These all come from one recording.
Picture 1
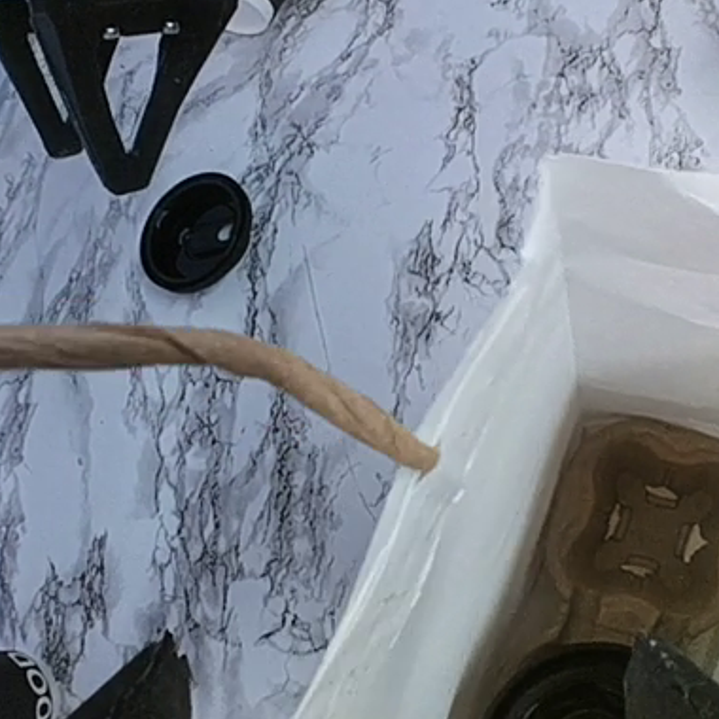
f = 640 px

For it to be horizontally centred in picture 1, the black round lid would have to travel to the right.
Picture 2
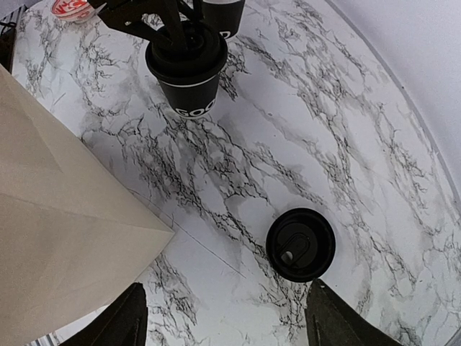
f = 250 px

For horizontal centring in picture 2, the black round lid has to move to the left.
